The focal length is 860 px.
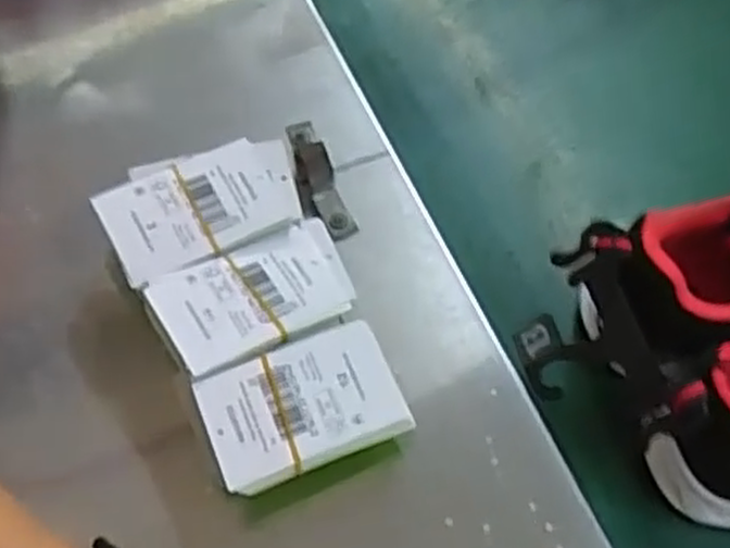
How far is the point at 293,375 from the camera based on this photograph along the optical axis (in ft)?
1.20

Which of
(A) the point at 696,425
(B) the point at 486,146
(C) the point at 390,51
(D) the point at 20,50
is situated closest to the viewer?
(A) the point at 696,425

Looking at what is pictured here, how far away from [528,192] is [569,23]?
138mm

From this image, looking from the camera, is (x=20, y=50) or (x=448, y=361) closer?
(x=448, y=361)

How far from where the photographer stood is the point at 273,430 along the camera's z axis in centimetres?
35.8

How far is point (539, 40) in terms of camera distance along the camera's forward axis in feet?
1.75

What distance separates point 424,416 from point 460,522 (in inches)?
1.94

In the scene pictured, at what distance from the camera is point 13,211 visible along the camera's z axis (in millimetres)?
455

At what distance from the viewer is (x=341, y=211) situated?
0.45 m

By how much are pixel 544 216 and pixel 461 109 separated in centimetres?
8.2

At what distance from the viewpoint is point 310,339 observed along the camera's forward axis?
0.38 m

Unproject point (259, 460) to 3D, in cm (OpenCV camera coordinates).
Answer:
(-4.3, 7.6, 35.3)

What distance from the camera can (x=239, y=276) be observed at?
1.291ft

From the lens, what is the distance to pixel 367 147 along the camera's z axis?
1.541 feet

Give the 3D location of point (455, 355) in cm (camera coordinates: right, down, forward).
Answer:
(4.3, 3.8, 40.6)

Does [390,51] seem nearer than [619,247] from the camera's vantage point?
No

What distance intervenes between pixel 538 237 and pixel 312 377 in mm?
170

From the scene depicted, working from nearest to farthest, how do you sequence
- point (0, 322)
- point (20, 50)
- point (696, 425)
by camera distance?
point (696, 425) < point (0, 322) < point (20, 50)

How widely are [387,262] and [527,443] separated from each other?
11.4 cm

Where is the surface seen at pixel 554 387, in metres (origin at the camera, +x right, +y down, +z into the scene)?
(0.089, 0.053, 0.400)

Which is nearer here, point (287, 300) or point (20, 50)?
point (287, 300)

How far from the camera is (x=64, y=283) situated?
1.439ft

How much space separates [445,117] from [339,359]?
0.618 feet
